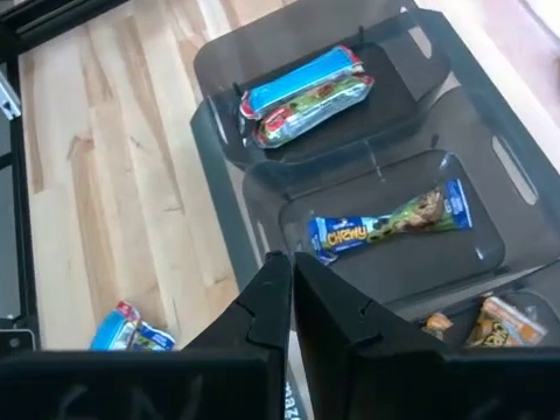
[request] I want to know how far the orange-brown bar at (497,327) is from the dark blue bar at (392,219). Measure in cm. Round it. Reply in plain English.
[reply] Between the orange-brown bar at (497,327) and the dark blue bar at (392,219), the distance is 11 cm.
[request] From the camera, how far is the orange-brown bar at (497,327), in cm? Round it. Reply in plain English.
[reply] The orange-brown bar at (497,327) appears at a camera distance of 29 cm.
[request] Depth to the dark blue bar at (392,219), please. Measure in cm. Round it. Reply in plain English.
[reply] The depth of the dark blue bar at (392,219) is 31 cm.
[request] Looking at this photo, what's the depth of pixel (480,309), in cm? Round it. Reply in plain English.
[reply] The estimated depth of pixel (480,309) from the camera is 30 cm.
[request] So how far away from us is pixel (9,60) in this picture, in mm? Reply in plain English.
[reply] The camera sees pixel (9,60) at a depth of 522 mm.
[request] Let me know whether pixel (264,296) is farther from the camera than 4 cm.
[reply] Yes
